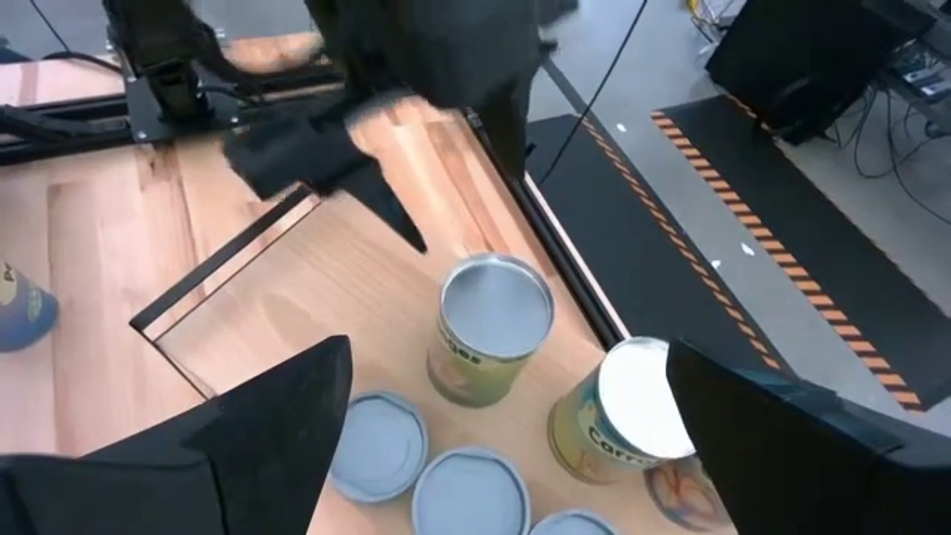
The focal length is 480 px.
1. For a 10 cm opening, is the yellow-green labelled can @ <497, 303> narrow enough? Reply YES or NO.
YES.
